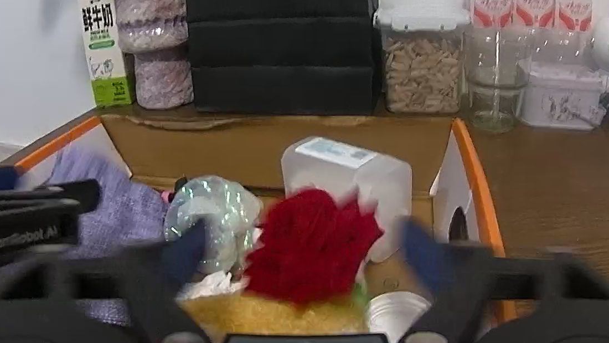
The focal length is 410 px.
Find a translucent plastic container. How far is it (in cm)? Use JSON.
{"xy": [421, 46], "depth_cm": 48.1}
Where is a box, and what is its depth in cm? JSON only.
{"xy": [111, 71], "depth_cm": 63.6}
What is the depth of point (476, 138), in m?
0.43
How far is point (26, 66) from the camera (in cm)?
83.0
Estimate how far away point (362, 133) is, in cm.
31.6
